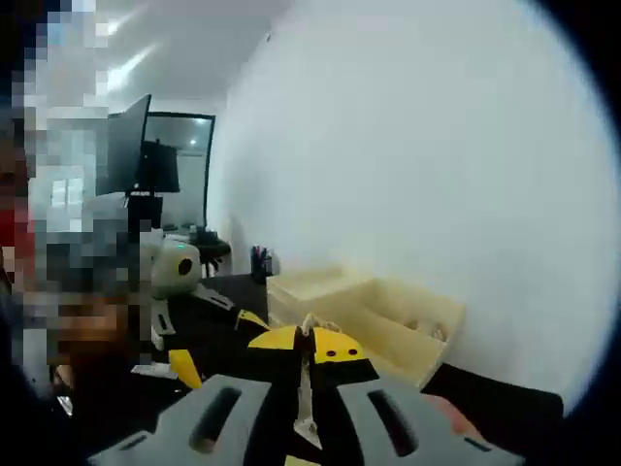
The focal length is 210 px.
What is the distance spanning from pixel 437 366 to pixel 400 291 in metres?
0.19

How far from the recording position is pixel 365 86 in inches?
17.66

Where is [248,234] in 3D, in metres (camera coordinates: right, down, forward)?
(-0.343, 0.010, 1.151)

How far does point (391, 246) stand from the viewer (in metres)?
0.43

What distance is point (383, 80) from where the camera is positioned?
0.40 meters

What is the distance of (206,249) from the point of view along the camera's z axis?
1.38m

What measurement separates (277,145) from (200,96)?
2.03 meters

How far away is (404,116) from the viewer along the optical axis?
0.38 meters

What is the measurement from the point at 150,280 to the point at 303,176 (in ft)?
1.98

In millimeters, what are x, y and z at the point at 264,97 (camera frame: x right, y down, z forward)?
(-255, -782, 985)

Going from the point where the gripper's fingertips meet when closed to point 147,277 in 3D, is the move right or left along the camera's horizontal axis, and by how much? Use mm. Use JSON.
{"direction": "left", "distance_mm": 192}

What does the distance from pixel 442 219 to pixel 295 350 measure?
1.228ft

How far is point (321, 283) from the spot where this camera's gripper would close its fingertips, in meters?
0.30

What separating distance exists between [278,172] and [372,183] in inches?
19.17

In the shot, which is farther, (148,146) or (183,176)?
(183,176)

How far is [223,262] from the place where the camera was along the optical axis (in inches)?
60.64

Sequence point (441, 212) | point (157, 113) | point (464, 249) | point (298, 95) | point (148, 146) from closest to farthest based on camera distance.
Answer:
point (464, 249), point (441, 212), point (298, 95), point (148, 146), point (157, 113)

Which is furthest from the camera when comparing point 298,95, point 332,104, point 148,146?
point 148,146

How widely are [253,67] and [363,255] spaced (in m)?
1.63

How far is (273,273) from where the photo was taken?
912 millimetres

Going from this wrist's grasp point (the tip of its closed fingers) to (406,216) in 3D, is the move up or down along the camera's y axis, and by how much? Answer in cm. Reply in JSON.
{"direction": "up", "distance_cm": 8.9}

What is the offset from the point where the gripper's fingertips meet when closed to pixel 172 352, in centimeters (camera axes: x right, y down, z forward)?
(-13.8, 5.6, 0.8)

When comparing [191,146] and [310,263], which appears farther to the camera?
[191,146]

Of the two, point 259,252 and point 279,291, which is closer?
point 279,291

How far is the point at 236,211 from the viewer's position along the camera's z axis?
1341 millimetres

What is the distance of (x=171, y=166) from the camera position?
1166 mm

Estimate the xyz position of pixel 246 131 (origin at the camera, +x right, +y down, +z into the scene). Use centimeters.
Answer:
(-40.5, -66.6, 119.5)
